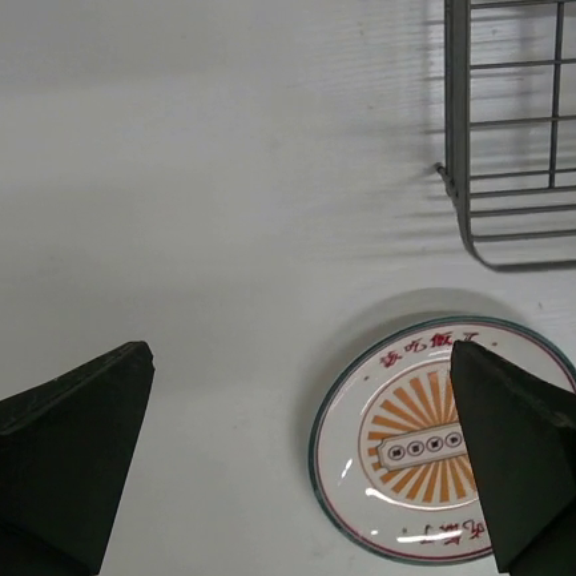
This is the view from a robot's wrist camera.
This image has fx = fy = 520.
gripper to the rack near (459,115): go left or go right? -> right
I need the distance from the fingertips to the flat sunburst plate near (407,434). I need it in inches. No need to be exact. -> approximately 10 in
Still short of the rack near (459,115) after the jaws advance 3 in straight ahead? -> yes
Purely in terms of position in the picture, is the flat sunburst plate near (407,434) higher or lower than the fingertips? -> lower
